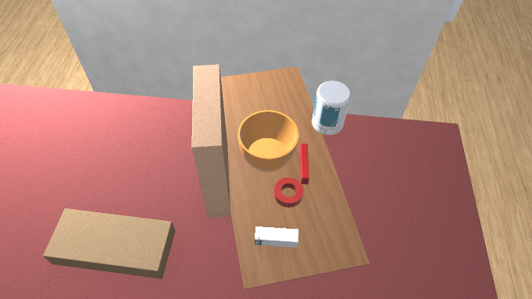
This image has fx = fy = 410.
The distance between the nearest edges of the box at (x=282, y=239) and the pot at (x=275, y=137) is 0.126m.
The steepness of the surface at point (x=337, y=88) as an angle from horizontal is 0 degrees.
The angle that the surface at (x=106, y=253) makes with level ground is 0 degrees.
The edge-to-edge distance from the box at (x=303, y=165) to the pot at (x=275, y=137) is 0.015m.
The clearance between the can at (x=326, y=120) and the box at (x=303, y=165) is 0.057m.
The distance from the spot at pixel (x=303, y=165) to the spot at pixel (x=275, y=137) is 0.105m.
